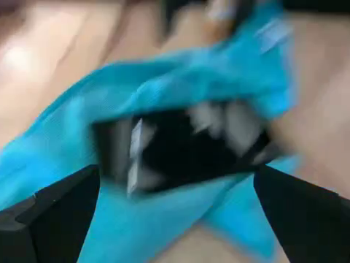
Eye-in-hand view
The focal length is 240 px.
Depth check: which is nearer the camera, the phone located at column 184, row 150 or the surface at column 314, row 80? the phone located at column 184, row 150
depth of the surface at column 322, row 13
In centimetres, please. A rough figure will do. 44 cm
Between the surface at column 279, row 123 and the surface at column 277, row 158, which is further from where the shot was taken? the surface at column 279, row 123
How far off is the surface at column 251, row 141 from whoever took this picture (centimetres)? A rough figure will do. 21 cm
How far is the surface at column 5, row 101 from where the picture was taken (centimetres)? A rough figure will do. 23 cm
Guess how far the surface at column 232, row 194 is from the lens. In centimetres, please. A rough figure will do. 17 cm
